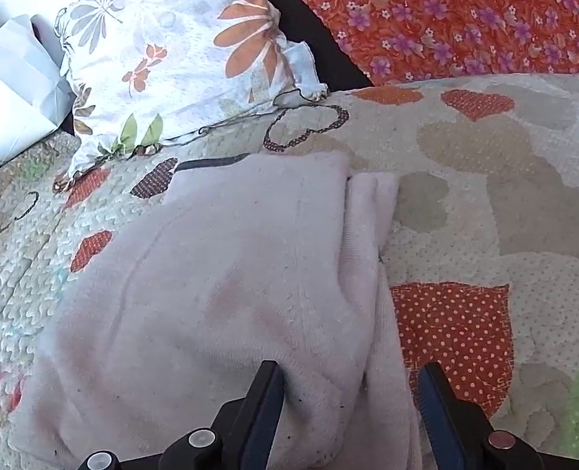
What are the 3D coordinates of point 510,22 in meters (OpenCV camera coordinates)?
(0.300, -0.326, 0.383)

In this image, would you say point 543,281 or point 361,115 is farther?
point 361,115

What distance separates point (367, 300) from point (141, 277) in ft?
0.439

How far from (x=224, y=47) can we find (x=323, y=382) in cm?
43.8

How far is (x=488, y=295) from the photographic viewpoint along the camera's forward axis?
0.181 meters

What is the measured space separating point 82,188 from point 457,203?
51.3cm

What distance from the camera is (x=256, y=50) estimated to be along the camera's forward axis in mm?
430

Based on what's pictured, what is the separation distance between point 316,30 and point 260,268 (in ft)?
1.441

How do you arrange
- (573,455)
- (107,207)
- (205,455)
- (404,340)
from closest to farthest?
(205,455)
(573,455)
(404,340)
(107,207)

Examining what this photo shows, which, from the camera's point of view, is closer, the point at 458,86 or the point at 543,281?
the point at 543,281

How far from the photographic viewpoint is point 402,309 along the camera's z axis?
0.621ft

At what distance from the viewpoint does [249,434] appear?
81mm

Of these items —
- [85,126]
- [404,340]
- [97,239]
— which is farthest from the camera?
[85,126]

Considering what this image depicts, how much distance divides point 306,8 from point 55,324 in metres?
0.498

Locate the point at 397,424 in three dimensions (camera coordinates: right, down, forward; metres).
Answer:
(0.041, 0.075, 0.123)

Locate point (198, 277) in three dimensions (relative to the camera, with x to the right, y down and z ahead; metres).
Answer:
(-0.049, 0.021, 0.186)

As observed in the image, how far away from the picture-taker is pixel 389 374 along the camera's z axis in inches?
5.44

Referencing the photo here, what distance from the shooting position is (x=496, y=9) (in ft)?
1.229

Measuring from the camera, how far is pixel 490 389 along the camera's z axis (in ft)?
0.451

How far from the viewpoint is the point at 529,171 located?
0.818 ft

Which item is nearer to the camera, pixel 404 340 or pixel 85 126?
pixel 404 340

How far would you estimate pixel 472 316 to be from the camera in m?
0.173

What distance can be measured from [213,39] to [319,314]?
1.368ft
